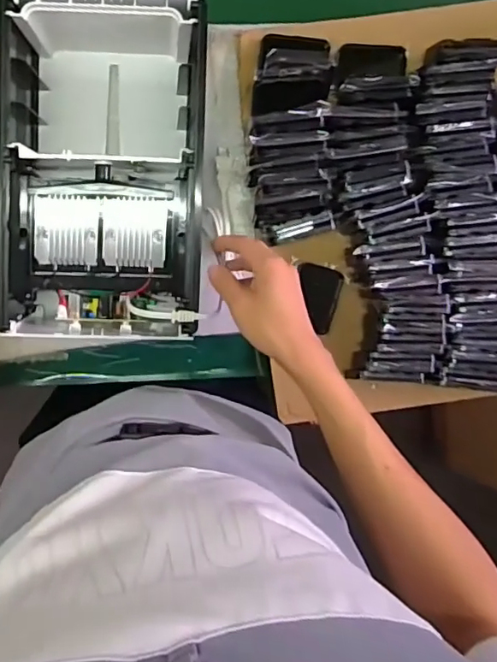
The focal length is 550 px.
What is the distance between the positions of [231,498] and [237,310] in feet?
0.71

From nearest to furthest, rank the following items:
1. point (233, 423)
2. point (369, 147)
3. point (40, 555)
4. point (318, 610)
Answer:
point (318, 610) < point (40, 555) < point (233, 423) < point (369, 147)

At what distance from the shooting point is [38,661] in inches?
9.77

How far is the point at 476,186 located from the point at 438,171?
0.05 m

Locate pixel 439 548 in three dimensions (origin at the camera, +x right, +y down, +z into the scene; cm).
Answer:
(13.9, 15.8, 45.5)

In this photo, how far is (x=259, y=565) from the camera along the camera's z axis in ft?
0.95

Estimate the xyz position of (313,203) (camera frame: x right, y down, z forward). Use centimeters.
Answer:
(7.4, -14.9, 64.1)

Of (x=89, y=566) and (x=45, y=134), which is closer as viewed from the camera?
(x=89, y=566)

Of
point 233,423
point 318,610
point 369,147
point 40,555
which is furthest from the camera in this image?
point 369,147

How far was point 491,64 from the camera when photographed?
2.038 ft

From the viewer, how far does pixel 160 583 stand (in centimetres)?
28.0

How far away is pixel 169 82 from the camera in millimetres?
635

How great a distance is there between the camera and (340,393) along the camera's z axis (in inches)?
19.11

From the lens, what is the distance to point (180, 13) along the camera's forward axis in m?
0.51

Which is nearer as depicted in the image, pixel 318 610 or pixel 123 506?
pixel 318 610

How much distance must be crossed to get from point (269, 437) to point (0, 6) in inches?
19.56

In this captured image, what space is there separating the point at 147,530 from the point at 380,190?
46.7 centimetres

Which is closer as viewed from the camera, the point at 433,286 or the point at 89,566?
the point at 89,566

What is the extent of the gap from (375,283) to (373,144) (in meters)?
0.16

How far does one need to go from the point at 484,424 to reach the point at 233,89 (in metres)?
0.76

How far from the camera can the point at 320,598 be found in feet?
0.91

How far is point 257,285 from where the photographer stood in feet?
1.70

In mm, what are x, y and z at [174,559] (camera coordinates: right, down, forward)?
(-39, 113, 292)
